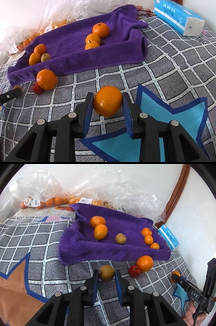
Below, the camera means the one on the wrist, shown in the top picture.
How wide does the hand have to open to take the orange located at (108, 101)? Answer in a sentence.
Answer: A gripper closing on the orange located at (108, 101) needs an opening of about 2.9 centimeters.
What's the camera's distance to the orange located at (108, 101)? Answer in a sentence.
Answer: In this image, the depth of the orange located at (108, 101) is roughly 9.9 centimeters.
